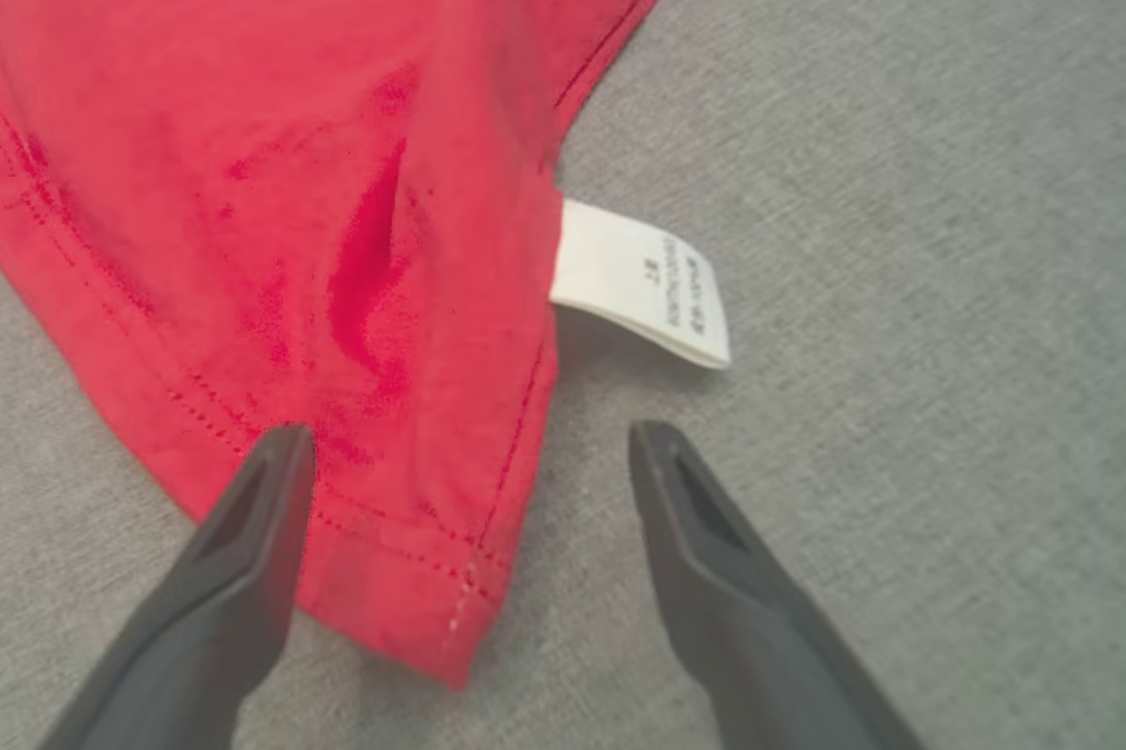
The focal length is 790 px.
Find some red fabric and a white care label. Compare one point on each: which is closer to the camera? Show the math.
Red fabric: at (241, 106), depth: about 18.3 cm
White care label: at (635, 275), depth: about 12.7 cm
Comparison: 12.7 < 18.3
Answer: white care label
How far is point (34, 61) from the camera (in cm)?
19.4
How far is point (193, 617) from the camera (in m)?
0.073
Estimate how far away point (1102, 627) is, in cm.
10.2
